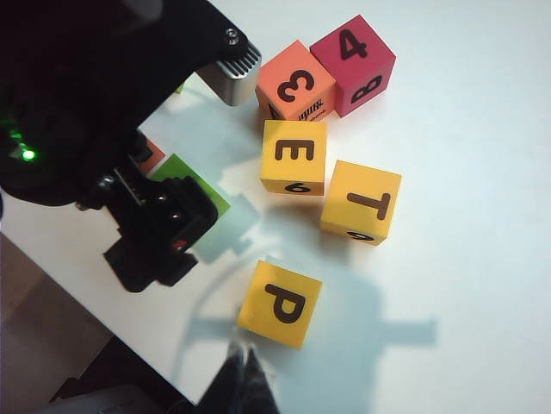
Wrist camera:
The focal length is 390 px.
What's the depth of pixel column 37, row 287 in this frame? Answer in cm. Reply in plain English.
In camera coordinates, pixel column 37, row 287 has a depth of 115.0 centimetres.
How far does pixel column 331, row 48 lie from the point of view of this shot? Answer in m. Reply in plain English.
Measured from the camera, pixel column 331, row 48 is 0.326 metres away.
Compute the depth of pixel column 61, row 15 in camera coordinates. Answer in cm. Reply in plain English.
Relative to the camera, pixel column 61, row 15 sits at a depth of 10.3 centimetres.
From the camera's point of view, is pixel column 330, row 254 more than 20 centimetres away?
Yes
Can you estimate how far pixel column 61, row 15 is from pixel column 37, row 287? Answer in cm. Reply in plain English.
A straight line from pixel column 37, row 287 to pixel column 61, row 15 would be 126.7 centimetres long.
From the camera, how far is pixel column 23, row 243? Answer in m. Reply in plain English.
Pixel column 23, row 243 has a depth from the camera of 0.368 metres.
